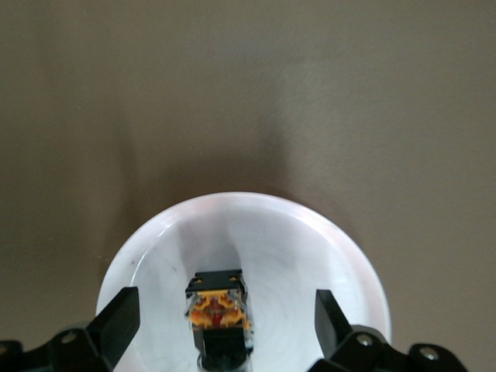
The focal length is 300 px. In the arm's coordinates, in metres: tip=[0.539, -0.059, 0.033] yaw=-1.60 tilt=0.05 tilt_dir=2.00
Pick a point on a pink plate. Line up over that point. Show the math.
Pink plate: pixel (325, 248)
Spot straight below the gripper: (232, 284)
Gap right in the picture ≈ 0.058 m
Gap up in the picture ≈ 0.018 m
Picture right, in the arm's axes = (cos(yaw), sin(yaw)) = (cos(-1.60), sin(-1.60)) = (-0.029, -1.000)
Picture up, in the arm's axes = (-sin(yaw), cos(yaw)) = (1.000, -0.029)
Move = gap right × picture right + gap up × picture up = 0.058 × (-0.029, -1.000) + 0.018 × (1.000, -0.029) = (0.016, -0.059) m
Goal = tip + move = (0.539, -0.059) + (0.016, -0.059) = (0.555, -0.118) m
Distance to move = √(0.016² + (-0.059)²) = 0.061 m
Lined up before the move (within 0.02 m)? 0.061 ≥ 0.02, so no
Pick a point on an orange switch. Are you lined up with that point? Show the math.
Orange switch: pixel (219, 311)
Spot straight below the gripper: (232, 284)
Gap right in the picture ≈ -0.008 m
Gap up in the picture ≈ -0.014 m
Picture right, in the arm's axes = (cos(yaw), sin(yaw)) = (cos(-1.60), sin(-1.60)) = (-0.029, -1.000)
Picture up, in the arm's axes = (-sin(yaw), cos(yaw)) = (1.000, -0.029)
Move = gap right × picture right + gap up × picture up = -0.008 × (-0.029, -1.000) + (-0.014) × (1.000, -0.029) = (-0.014, 0.008) m
Goal = tip + move = (0.539, -0.059) + (-0.014, 0.008) = (0.525, -0.051) m
Distance to move = √((-0.014)² + 0.008²) = 0.016 m
Lined up (within 0.02 m)? 0.016 < 0.02, so yes
